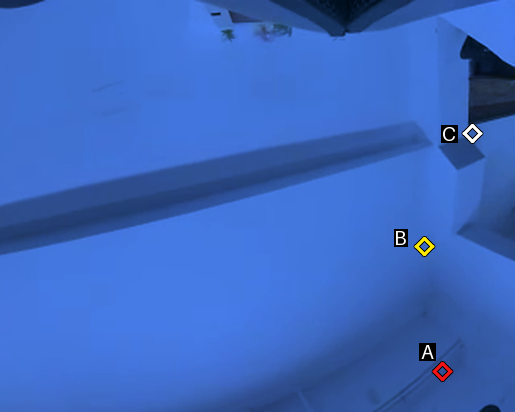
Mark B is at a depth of 1.56m.
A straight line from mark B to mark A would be 1.17m long.
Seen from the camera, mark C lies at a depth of 1.36m.
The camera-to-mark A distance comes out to 1.57m.
